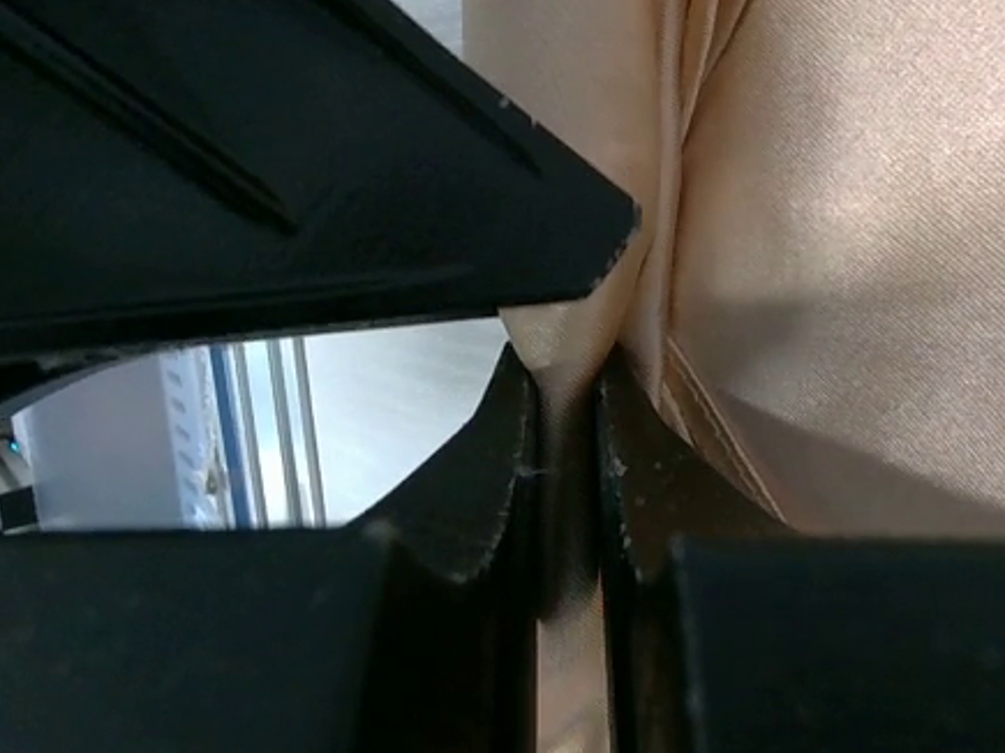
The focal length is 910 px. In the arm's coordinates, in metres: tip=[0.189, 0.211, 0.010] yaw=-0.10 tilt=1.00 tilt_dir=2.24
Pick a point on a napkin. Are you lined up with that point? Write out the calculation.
Napkin: at (1003, 158)
Spot straight below the gripper: (611, 363)
Offset right in the picture ≈ 0.063 m
Offset up in the picture ≈ 0.041 m
Picture right, in the arm's axes = (cos(yaw), sin(yaw)) = (cos(-0.10), sin(-0.10)) = (0.995, -0.100)
Picture up, in the arm's axes = (-sin(yaw), cos(yaw)) = (0.100, 0.995)
Move = offset right × picture right + offset up × picture up = 0.063 × (0.995, -0.100) + 0.041 × (0.100, 0.995) = (0.067, 0.034) m
Target = tip + move = (0.189, 0.211) + (0.067, 0.034) = (0.256, 0.245) m
Distance to move = √(0.067² + 0.034²) = 0.075 m
Lined up (within 0.02 m)? 0.075 ≥ 0.02, so no
